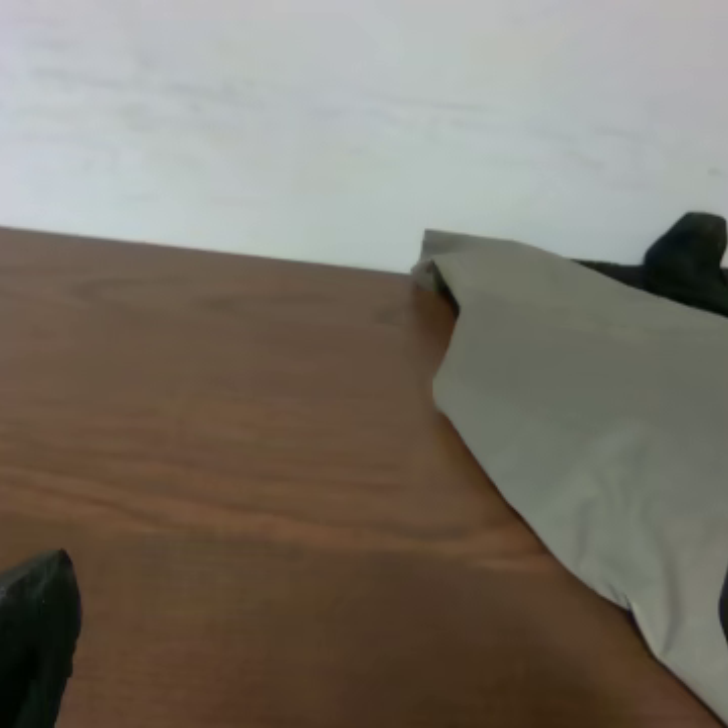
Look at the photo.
The distance between the lens and the khaki garment at 672,435 is 0.372 metres.
Aligning the TCP with the khaki garment at 672,435 requires a shift to the right.
